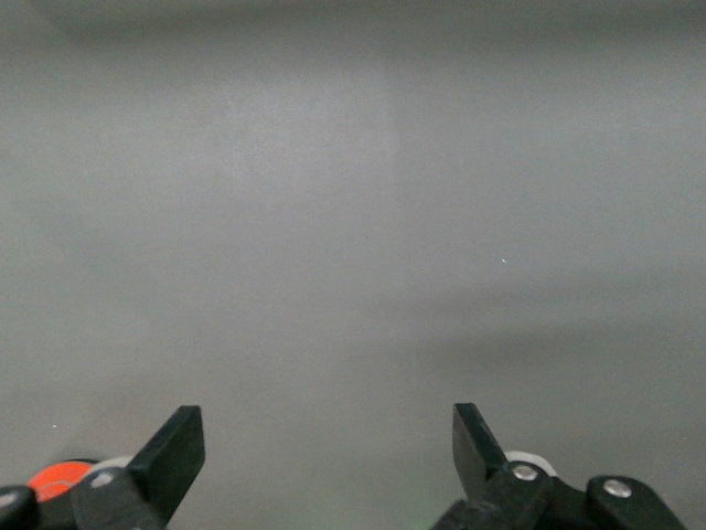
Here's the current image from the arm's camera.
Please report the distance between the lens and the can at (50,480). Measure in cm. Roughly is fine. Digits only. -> 62
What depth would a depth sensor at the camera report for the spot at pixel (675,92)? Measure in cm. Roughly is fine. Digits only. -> 54
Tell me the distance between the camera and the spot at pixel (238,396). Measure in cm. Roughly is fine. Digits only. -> 64
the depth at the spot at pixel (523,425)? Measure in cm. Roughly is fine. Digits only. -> 62
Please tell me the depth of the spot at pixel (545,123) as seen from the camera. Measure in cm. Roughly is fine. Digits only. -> 55
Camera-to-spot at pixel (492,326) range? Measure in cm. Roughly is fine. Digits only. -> 60
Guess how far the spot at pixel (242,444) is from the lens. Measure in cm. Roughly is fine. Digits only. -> 65
